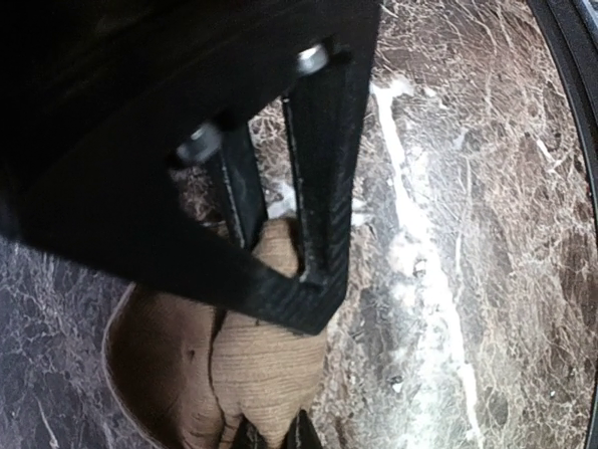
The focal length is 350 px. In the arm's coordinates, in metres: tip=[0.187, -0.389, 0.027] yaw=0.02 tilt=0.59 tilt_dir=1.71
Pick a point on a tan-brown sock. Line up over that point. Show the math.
Tan-brown sock: at (267, 369)
Going straight down, the gripper lands at: (276, 422)
Gap right in the image ≈ -0.001 m
Gap up in the image ≈ 0.019 m
Image right, in the arm's axes = (cos(yaw), sin(yaw)) = (cos(0.02), sin(0.02)) = (1.000, 0.020)
Image up, in the arm's axes = (-sin(yaw), cos(yaw)) = (-0.020, 1.000)
Move = gap right × image right + gap up × image up = -0.001 × (1.000, 0.020) + 0.019 × (-0.020, 1.000) = (-0.001, 0.019) m
Target = tip + move = (0.187, -0.389) + (-0.001, 0.019) = (0.186, -0.370) m
Distance to move = √((-0.001)² + 0.019²) = 0.019 m
Lined up to begin with (within 0.02 m)? 0.019 < 0.02, so yes
